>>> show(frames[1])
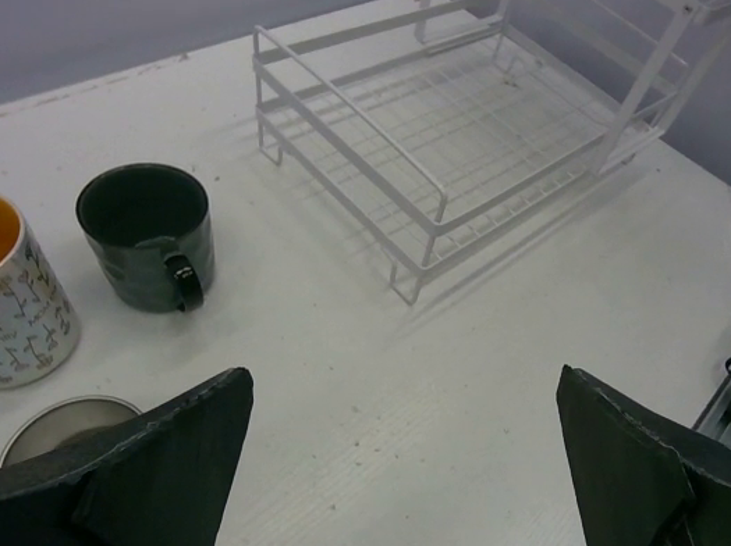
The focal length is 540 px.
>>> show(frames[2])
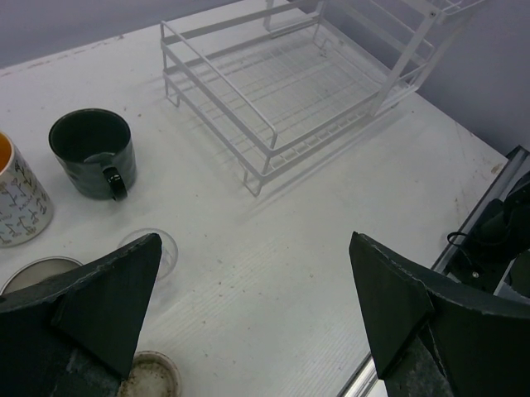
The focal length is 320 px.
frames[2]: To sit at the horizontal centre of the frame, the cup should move right.
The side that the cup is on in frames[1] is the left.
